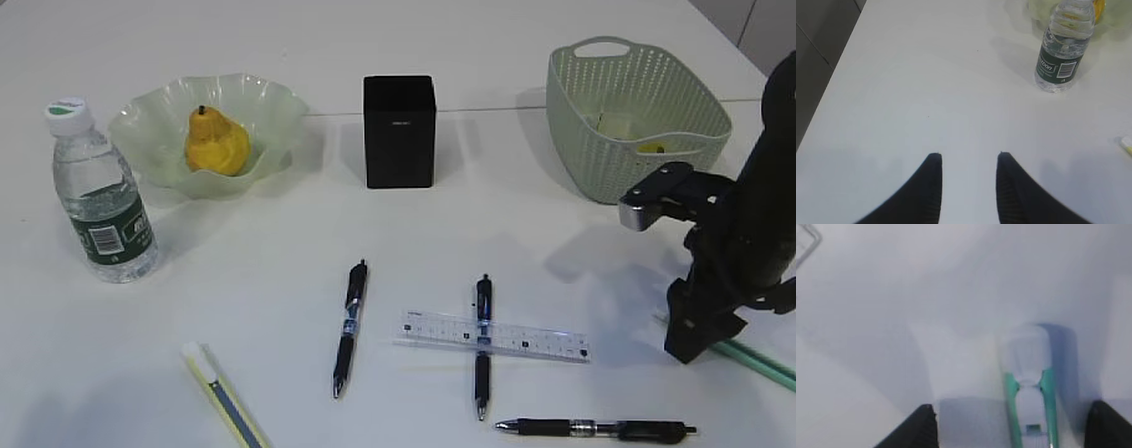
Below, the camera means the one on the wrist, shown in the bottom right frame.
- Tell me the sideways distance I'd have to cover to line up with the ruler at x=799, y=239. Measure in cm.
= 6.6 left
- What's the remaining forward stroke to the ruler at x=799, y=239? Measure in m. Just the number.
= 0.015
